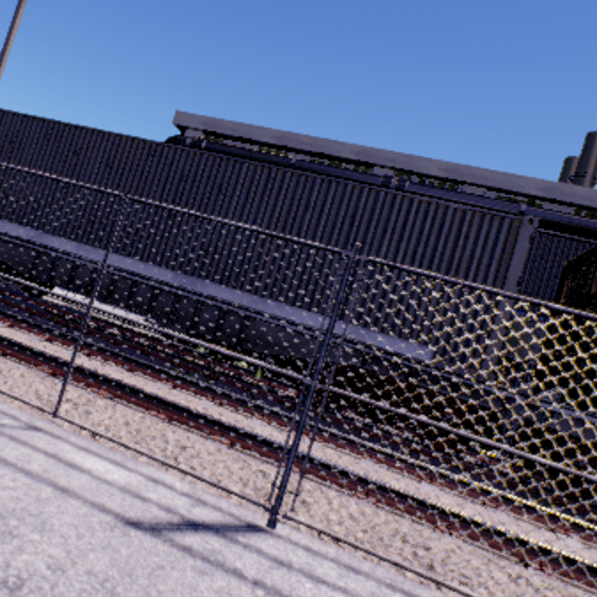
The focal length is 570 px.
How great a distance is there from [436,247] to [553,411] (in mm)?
2931

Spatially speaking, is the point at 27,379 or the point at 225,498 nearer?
the point at 225,498

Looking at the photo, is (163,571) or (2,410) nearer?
(163,571)

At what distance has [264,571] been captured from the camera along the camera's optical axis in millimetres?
3662

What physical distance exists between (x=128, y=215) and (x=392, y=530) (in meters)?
7.88

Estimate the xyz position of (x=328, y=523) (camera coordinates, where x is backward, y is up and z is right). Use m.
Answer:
(-4.40, -1.65, 0.18)

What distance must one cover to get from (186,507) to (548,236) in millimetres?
17282

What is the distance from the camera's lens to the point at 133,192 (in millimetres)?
10789

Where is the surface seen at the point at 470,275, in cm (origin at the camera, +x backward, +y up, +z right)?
(-970, 40, 264)

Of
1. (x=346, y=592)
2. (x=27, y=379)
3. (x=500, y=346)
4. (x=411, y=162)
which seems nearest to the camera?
(x=346, y=592)

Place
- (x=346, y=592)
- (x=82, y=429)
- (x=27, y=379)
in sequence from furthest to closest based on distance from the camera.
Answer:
(x=27, y=379) > (x=82, y=429) > (x=346, y=592)

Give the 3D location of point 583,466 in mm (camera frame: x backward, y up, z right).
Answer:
(-9160, -2370, 3955)

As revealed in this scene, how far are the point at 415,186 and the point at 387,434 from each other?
1842 centimetres

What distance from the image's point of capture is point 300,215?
10.2m

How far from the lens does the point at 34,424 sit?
4779 mm

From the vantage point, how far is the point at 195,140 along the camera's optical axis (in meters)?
28.0

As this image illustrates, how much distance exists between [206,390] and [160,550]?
467cm

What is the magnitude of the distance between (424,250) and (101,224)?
6.05 meters

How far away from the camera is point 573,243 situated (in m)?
18.8

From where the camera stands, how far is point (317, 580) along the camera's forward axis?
3845mm

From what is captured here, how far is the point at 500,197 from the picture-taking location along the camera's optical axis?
27119 millimetres

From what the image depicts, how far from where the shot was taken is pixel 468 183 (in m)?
26.9
